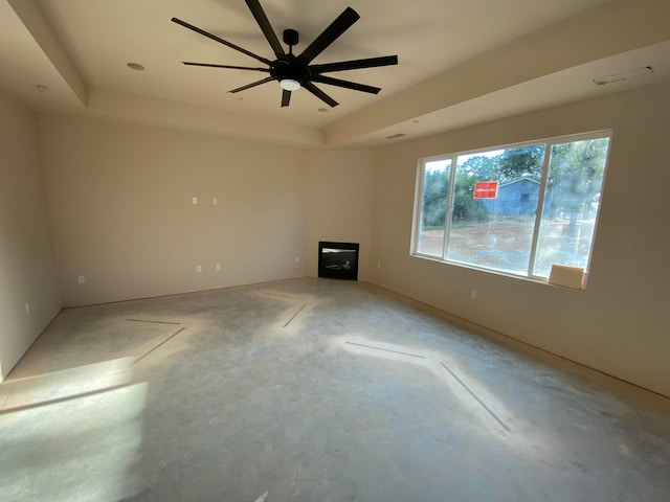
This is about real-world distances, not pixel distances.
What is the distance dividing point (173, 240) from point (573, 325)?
219 inches

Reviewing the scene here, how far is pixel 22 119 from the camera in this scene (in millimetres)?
3270

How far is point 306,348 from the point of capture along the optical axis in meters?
3.10

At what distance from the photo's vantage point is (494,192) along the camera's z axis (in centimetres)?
375

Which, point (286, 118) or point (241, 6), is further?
point (286, 118)

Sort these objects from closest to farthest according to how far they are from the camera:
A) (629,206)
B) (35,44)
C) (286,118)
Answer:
1. (35,44)
2. (629,206)
3. (286,118)

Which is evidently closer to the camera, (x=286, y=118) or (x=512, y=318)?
(x=512, y=318)

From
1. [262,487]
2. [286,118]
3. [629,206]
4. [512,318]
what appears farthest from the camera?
[286,118]

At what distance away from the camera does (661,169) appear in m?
2.42

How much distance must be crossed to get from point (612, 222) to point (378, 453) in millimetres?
2956

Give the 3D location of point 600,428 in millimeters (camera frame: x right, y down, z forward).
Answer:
(1930, 1290, 2061)

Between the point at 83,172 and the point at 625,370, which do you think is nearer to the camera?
the point at 625,370

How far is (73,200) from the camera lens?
3984 millimetres

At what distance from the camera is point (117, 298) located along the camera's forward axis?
4402 mm

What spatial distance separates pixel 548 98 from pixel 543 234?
4.69 ft

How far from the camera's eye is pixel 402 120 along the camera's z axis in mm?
3609

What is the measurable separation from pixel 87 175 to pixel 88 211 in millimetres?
517

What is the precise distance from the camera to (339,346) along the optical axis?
3.16 m

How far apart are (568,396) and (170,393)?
333 centimetres

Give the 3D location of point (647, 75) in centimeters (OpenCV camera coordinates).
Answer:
(247, -139, 224)

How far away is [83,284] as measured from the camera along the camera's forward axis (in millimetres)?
4172

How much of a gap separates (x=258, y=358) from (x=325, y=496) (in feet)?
5.10

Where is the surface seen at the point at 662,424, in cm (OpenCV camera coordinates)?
(244, 129, 212)
